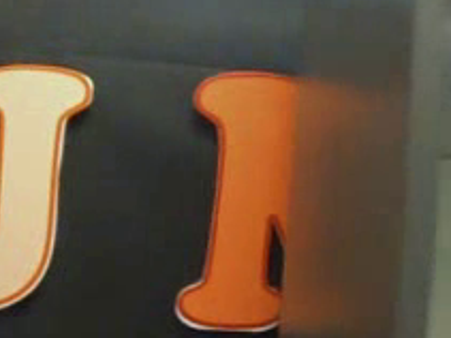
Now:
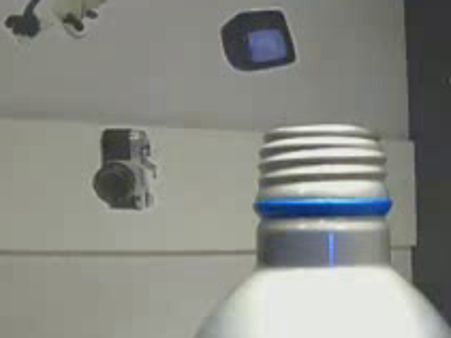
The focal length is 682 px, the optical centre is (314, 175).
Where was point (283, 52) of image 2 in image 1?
out of view
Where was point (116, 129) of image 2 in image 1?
out of view
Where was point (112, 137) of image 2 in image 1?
out of view
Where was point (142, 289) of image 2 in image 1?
out of view
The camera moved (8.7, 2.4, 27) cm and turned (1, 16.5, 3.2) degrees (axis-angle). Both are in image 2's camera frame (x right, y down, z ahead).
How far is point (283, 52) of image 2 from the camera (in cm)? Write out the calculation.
Same point in image 1: out of view, so can't triangulate
Depth: about 40.8 cm
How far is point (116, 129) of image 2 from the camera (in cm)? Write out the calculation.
Same point in image 1: out of view, so can't triangulate
Depth: about 35.0 cm
